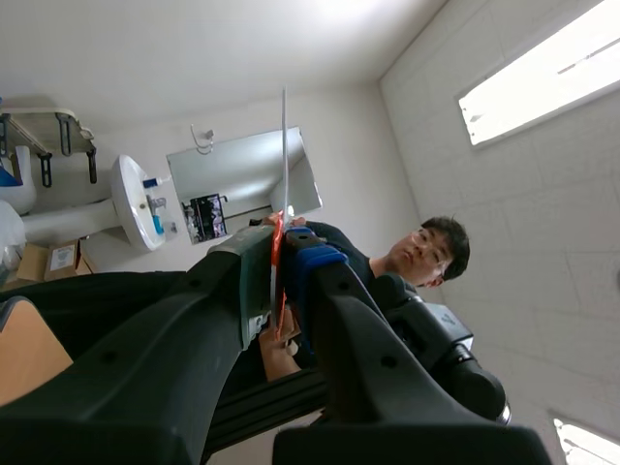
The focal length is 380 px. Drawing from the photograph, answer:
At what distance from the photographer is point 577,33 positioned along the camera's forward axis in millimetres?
1288

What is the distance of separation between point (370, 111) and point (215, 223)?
131.0 centimetres

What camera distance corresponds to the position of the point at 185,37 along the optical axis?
5.266ft

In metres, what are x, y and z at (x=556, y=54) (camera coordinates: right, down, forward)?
(0.885, -0.647, 1.376)

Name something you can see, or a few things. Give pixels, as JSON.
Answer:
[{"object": "person", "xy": [354, 254]}, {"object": "thin white disc", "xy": [285, 145]}]

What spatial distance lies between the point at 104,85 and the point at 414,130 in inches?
68.06

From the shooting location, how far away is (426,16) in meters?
1.918

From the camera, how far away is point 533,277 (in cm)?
176.8

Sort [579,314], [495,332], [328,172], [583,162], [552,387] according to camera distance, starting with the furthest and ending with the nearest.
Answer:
[328,172] → [495,332] → [552,387] → [579,314] → [583,162]

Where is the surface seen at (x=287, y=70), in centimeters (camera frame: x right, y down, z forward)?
(-16.2, -89.8, 211.9)

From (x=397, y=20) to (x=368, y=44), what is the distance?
21.0 cm

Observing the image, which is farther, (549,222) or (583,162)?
(549,222)

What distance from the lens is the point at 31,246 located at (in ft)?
6.167

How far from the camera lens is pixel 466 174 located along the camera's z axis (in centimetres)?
202.4

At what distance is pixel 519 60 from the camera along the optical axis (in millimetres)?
1523

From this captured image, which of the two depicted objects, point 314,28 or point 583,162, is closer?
point 583,162

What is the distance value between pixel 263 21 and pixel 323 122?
95.2cm

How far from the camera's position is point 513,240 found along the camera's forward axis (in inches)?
71.58
